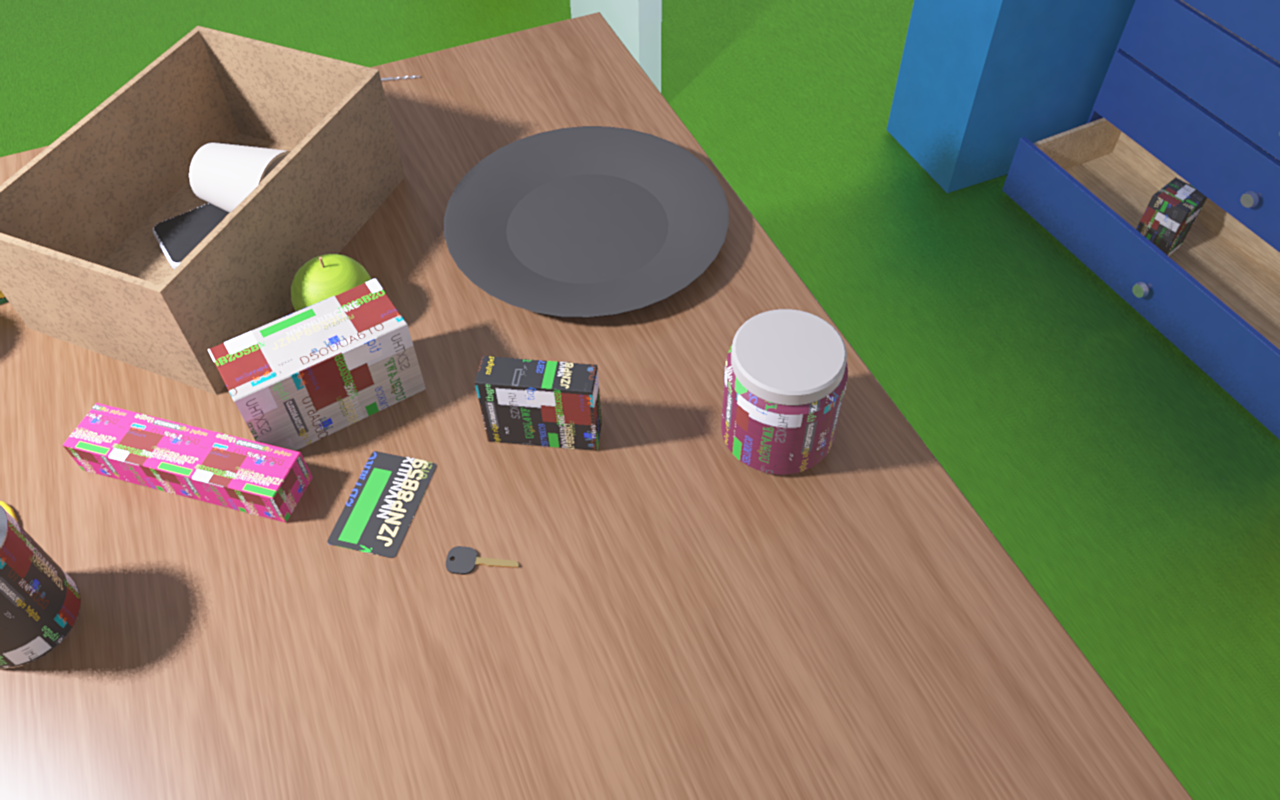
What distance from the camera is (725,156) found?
6.908 ft

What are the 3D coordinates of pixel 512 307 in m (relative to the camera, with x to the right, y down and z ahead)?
(-0.112, -0.081, 0.881)

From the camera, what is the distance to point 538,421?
0.761 m

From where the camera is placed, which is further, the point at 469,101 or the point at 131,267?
the point at 469,101

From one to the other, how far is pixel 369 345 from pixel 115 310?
20.8 centimetres

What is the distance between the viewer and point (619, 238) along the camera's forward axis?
0.928 metres

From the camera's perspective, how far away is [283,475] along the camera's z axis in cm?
73.1

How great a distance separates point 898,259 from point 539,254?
1.156m

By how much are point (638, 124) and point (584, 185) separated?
0.375ft

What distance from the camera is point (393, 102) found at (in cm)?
107.2

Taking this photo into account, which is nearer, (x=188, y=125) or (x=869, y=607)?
(x=869, y=607)

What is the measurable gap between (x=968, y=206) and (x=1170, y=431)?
0.601 m

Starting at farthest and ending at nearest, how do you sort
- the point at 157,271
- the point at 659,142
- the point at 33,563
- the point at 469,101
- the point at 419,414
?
1. the point at 469,101
2. the point at 659,142
3. the point at 157,271
4. the point at 419,414
5. the point at 33,563

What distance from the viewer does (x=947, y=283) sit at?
1864 mm

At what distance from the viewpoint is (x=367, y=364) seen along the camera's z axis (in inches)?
30.21

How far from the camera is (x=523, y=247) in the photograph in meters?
0.923

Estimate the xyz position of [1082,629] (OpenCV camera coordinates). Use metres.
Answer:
(0.631, 0.327, 1.430)
